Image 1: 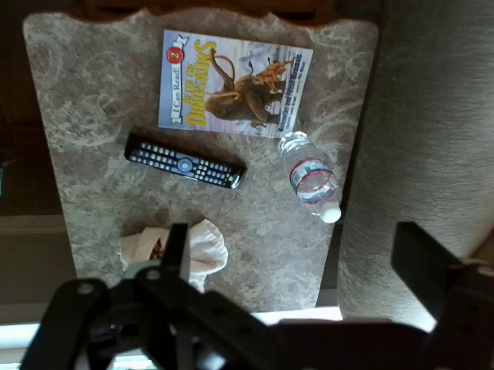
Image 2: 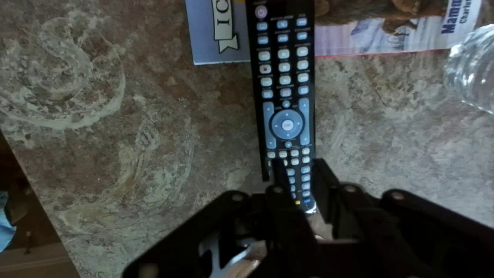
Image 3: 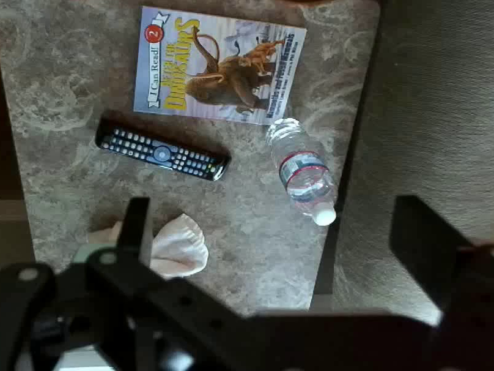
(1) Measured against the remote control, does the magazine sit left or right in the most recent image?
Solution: Right.
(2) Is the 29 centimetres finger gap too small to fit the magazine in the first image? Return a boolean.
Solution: False
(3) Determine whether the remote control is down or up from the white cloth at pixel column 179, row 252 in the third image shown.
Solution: Up.
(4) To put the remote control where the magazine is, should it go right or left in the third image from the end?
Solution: Right.
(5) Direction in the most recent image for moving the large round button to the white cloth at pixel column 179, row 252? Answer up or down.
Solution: Down.
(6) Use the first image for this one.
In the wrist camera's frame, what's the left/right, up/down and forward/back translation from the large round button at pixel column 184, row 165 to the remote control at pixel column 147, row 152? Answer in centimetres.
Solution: Left: 6.0 centimetres, up: 2.1 centimetres, back: 1.2 centimetres.
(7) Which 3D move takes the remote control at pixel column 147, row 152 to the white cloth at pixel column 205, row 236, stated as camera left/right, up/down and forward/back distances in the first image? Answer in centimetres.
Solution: Right: 9.0 centimetres, down: 15.4 centimetres, forward: 10.6 centimetres.
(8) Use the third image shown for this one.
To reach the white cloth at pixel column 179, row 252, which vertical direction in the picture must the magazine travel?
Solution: Down.
